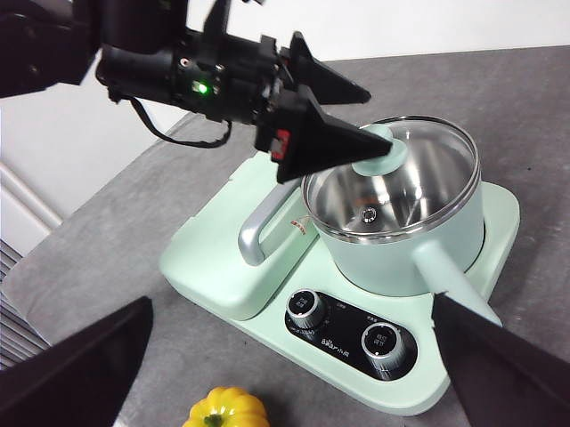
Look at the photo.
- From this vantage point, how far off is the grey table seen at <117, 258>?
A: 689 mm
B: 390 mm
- A: 689 mm
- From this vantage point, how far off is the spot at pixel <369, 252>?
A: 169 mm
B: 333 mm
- B: 333 mm
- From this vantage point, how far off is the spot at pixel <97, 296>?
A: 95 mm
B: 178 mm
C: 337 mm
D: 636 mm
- D: 636 mm
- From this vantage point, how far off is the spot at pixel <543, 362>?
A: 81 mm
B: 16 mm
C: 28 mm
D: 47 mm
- A: 81 mm
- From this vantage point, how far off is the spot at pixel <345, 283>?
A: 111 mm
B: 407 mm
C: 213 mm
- B: 407 mm
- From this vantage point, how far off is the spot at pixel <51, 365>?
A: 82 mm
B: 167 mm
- A: 82 mm
